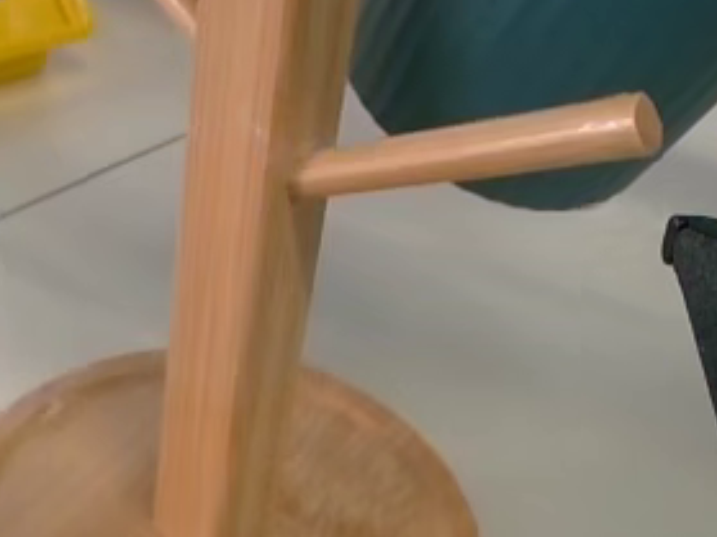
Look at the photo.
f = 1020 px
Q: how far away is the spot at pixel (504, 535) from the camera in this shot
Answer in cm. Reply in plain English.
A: The picture puts the spot at pixel (504, 535) at a depth of 27.3 cm.
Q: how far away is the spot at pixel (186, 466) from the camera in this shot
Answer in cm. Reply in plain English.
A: The picture puts the spot at pixel (186, 466) at a depth of 22.7 cm.
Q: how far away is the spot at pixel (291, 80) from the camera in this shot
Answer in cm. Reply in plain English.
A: The picture puts the spot at pixel (291, 80) at a depth of 16.8 cm.
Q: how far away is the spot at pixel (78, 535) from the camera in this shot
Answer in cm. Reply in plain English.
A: The picture puts the spot at pixel (78, 535) at a depth of 23.8 cm.
